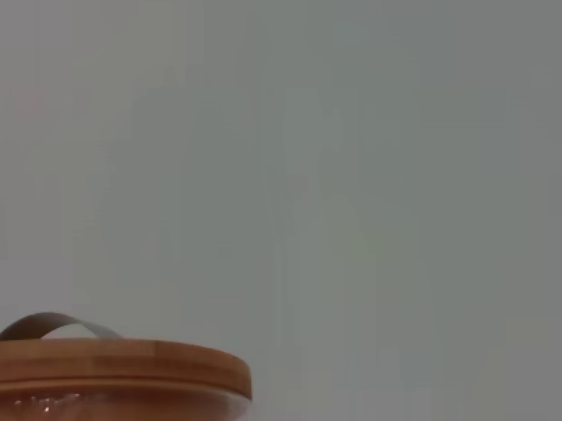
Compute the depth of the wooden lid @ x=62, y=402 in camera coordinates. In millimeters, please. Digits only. 258
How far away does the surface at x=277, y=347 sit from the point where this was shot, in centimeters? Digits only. 44.0
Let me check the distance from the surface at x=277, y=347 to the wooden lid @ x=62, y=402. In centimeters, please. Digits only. 19.4
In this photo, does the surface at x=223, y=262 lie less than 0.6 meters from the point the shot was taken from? yes
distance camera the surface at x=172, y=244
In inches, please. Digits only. 18.6
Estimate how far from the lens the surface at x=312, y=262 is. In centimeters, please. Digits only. 44.8
